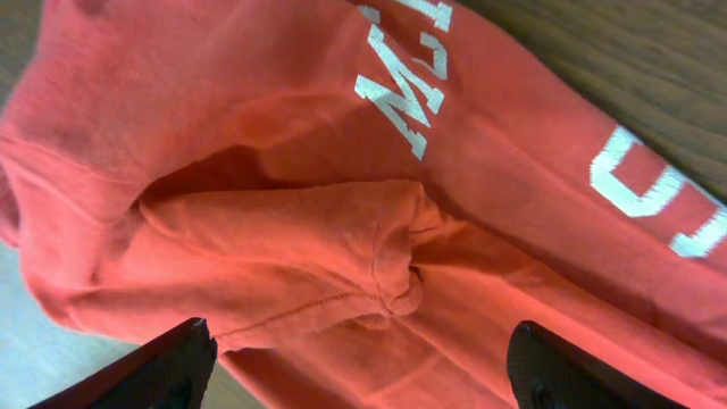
### How far off is the spot at (628,149) from the spot at (257,156)? Answer in mm. Format: JSON
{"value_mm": 143}

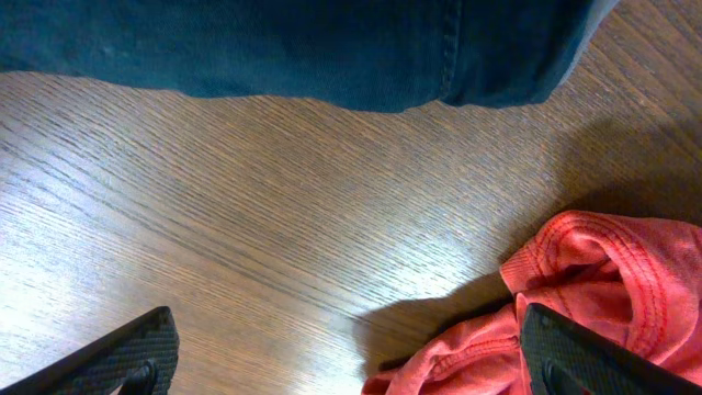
### How far off is the spot at (378,272) from the spot at (151,150)? Answer in mm. Format: JSON
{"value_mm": 121}

